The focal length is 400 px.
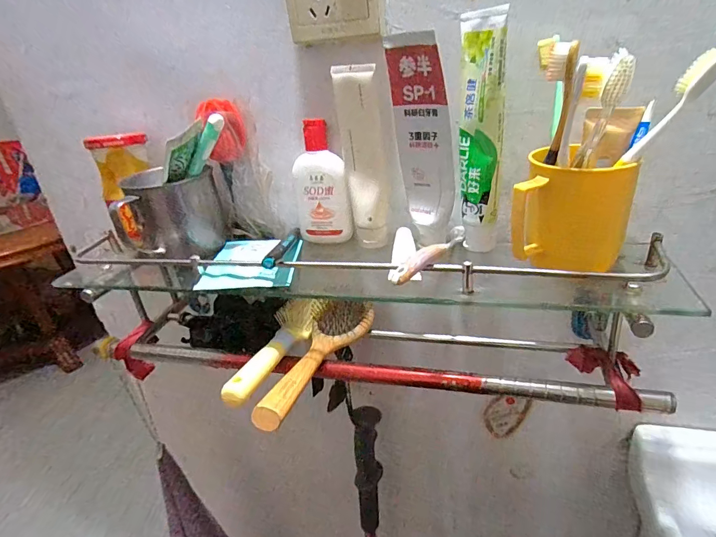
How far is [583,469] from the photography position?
52.6 cm

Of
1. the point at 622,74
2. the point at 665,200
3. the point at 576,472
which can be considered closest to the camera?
the point at 622,74

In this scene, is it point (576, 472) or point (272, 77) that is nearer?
point (272, 77)

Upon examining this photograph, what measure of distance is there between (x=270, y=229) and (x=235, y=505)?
2.027 feet

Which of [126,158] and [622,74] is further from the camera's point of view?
[126,158]

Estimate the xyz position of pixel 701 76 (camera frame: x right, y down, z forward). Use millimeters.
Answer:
(215, -120, 236)

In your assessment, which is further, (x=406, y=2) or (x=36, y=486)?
(x=36, y=486)

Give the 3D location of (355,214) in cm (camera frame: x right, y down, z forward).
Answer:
(-0.1, -5.6, 42.3)

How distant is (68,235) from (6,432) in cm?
182.2

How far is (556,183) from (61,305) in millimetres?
2730

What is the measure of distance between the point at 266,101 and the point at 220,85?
5.5 centimetres

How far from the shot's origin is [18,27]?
0.50 metres

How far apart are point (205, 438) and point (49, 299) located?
209.4 cm

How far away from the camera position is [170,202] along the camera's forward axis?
1.455 feet

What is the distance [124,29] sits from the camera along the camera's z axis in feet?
1.51

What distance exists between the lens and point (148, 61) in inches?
18.28

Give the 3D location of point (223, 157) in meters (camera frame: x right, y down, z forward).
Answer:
(-0.144, -0.121, 0.456)

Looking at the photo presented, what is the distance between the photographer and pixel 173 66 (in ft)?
1.50

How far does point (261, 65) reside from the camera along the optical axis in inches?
17.01

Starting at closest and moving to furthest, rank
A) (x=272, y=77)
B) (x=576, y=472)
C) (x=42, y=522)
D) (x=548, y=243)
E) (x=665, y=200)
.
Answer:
(x=548, y=243) < (x=665, y=200) < (x=272, y=77) < (x=576, y=472) < (x=42, y=522)

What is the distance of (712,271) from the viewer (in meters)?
0.38

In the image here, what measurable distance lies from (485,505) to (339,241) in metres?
0.49

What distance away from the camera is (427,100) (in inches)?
13.76
